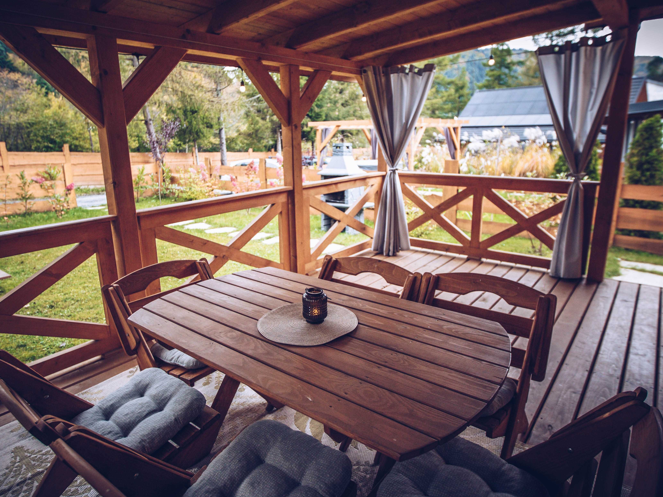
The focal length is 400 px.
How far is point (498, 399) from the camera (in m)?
1.611
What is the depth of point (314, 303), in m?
1.657
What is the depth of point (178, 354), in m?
1.933
